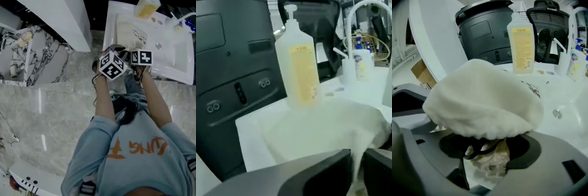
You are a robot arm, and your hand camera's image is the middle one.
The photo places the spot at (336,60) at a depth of 106.0 cm.
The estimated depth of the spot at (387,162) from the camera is 6.3 cm.
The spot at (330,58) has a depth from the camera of 100.4 cm.
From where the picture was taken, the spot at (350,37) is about 43.2 cm away.
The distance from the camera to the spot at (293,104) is 40.8 cm.
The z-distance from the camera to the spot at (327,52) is 98.8 cm.
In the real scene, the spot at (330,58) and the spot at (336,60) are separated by 9.1 cm, point to point.
